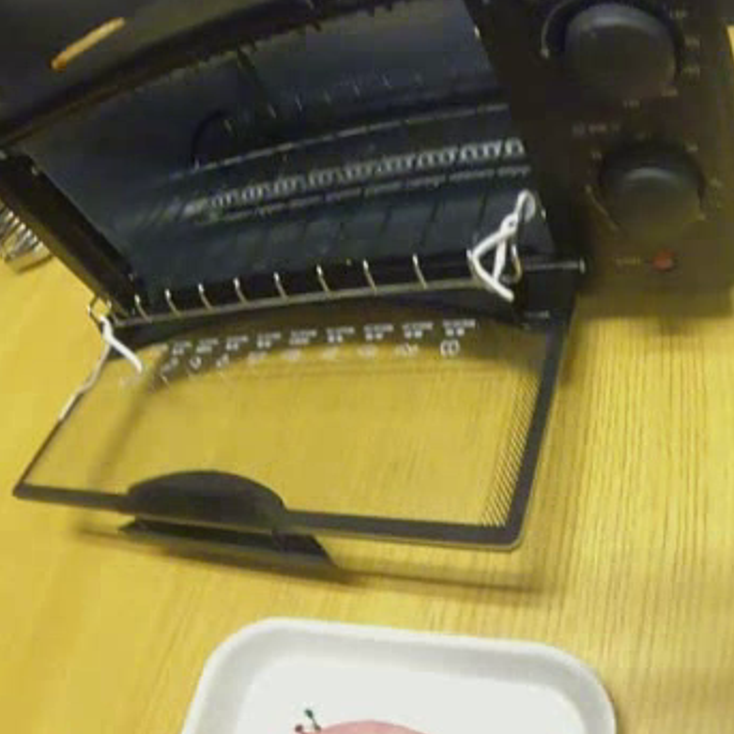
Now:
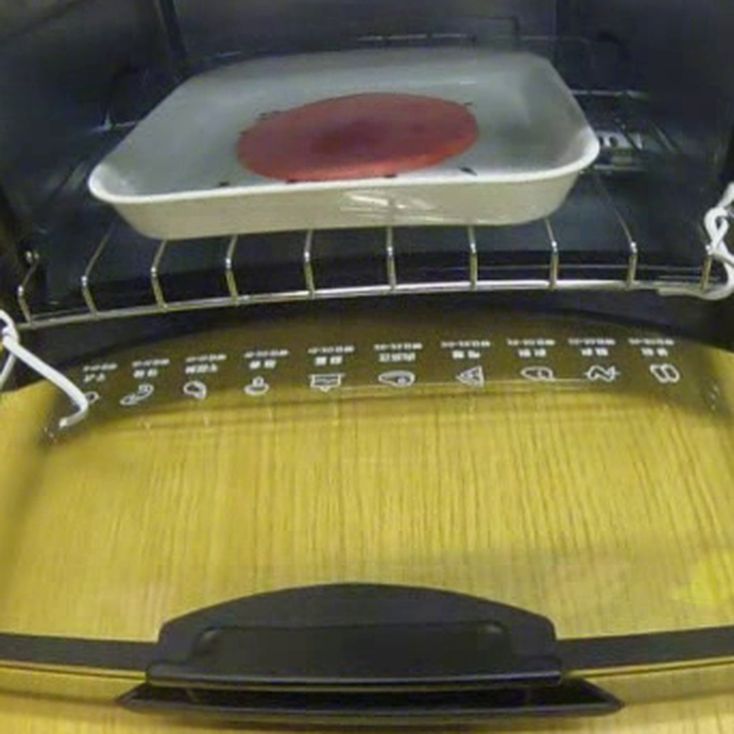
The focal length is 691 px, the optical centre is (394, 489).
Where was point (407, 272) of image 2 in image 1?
[331, 279]
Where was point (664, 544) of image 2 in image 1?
[462, 469]
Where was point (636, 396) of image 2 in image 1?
[491, 363]
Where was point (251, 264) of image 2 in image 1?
[248, 275]
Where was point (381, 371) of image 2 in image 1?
[329, 347]
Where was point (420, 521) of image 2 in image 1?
[320, 446]
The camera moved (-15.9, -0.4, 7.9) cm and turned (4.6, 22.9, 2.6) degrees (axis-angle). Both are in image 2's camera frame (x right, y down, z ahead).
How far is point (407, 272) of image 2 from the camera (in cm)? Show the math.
In image 1: (331, 279)
Lens distortion: too large to triangulate
Depth ≈ 20.5 cm
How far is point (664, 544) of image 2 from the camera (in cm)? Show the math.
In image 1: (462, 469)
Lens distortion: too large to triangulate
Depth ≈ 18.3 cm
